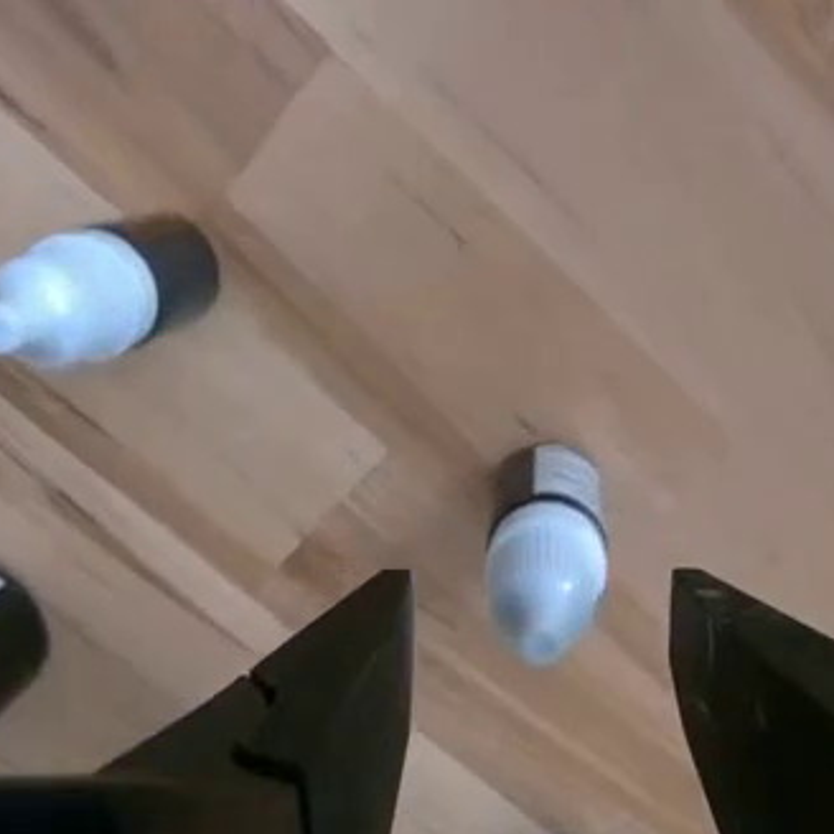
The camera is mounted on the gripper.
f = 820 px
Please check if the fingers are aligned to the small bottle at (120, 278) within 2 inches.
A) No B) Yes

A

